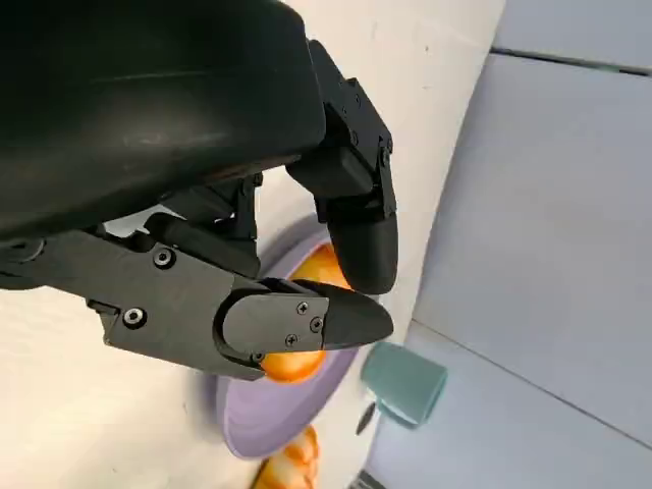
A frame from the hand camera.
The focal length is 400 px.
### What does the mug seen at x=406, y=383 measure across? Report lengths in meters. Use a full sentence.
The physical width of the mug seen at x=406, y=383 comes out to 0.100 m.

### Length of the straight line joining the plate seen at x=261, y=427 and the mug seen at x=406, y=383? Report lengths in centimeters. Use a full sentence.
The plate seen at x=261, y=427 and the mug seen at x=406, y=383 are 22.6 cm apart.

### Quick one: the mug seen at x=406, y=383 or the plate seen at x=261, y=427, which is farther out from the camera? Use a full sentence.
Between the plate seen at x=261, y=427 and the mug seen at x=406, y=383, the more distant from the lens is the mug.

